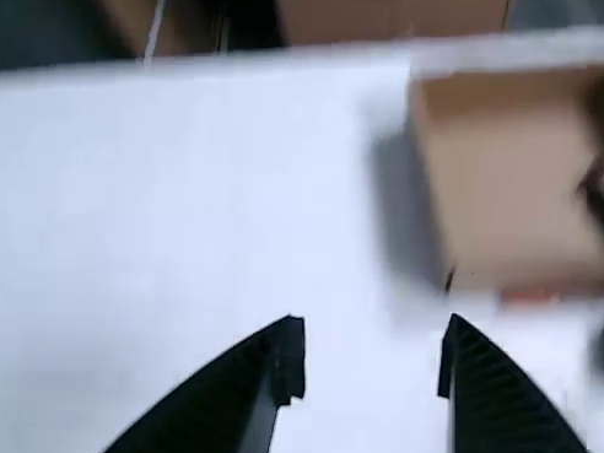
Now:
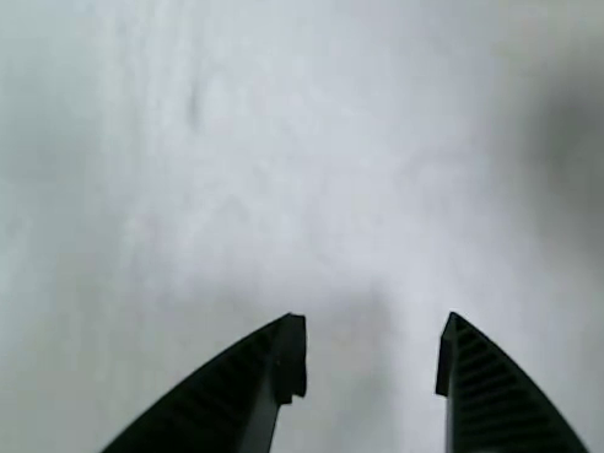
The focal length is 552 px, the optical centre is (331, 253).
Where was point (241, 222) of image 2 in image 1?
out of view
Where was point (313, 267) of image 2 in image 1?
out of view
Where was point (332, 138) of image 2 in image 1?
[300, 432]
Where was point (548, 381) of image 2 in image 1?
out of view
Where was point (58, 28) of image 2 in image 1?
[147, 365]
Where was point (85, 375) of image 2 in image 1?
out of view
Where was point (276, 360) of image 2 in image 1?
on the gripper
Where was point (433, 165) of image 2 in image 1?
[353, 448]
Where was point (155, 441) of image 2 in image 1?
on the gripper
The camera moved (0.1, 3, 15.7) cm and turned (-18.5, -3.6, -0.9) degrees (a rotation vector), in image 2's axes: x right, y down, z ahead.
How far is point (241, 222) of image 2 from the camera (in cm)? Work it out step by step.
In image 1: out of view, so can't triangulate
Depth by eye: about 16.0 cm
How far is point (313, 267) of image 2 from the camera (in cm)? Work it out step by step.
In image 1: out of view, so can't triangulate
Depth by eye: about 15.4 cm
